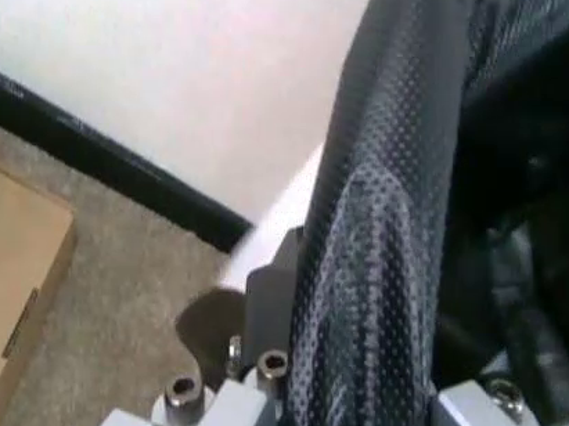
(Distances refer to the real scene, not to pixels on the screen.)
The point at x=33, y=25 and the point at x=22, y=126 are 3.7 in apart.
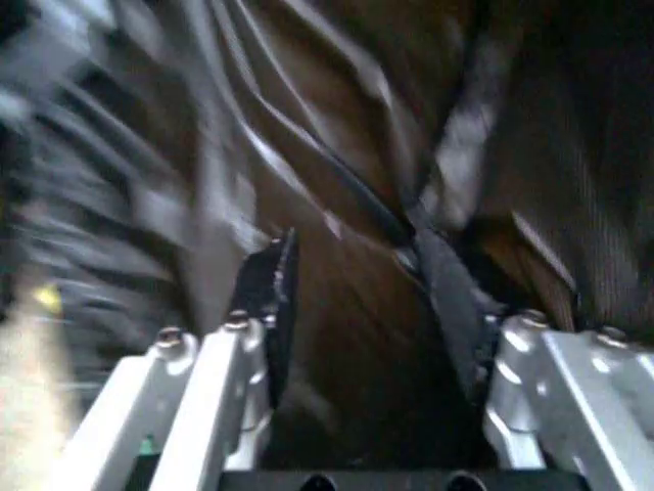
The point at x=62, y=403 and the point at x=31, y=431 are 1.5 in apart.
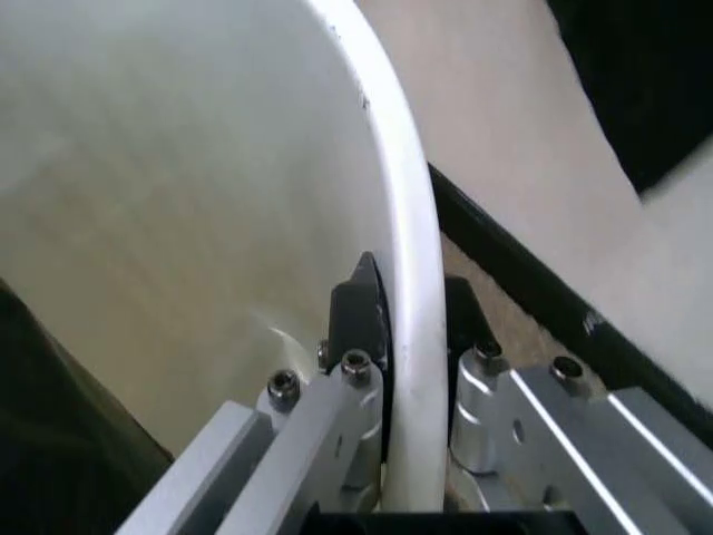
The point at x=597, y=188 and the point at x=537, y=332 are 5.3 in apart.
